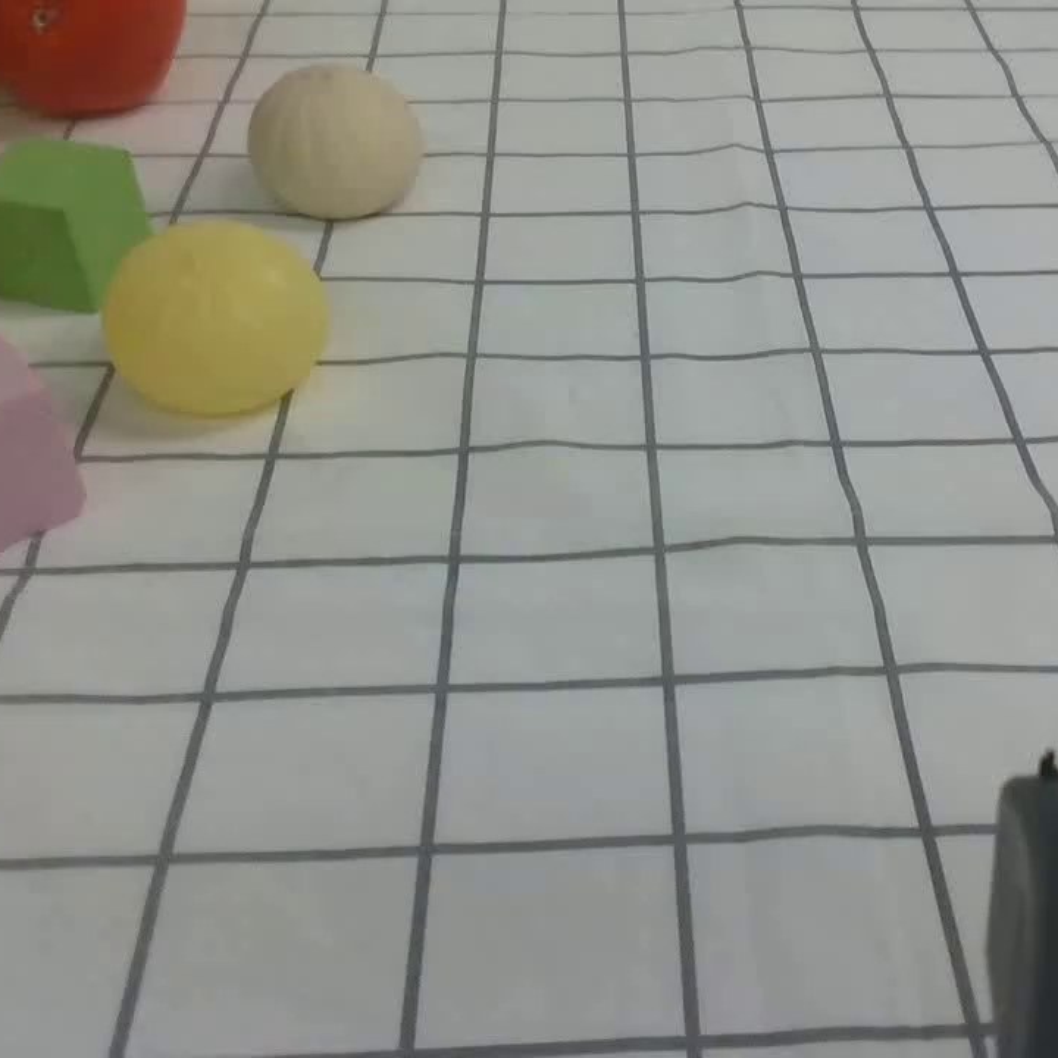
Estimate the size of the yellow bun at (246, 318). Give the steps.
True size ≈ 5.4 cm
Endpoints: (103, 318), (326, 318)
Apparent size = 326 − 103 = 223 px
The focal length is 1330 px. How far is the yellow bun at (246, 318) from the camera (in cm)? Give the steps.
Distance = focal length × true size ÷ apparent size = 1330 × 5.4 ÷ 223 = 32.2 cm
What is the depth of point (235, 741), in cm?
26.9
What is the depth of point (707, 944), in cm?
23.7
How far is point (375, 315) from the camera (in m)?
0.380
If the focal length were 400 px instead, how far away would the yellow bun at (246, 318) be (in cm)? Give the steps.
Distance = focal length × true size ÷ apparent size = 400 × 5.4 ÷ 223 = 9.7 cm
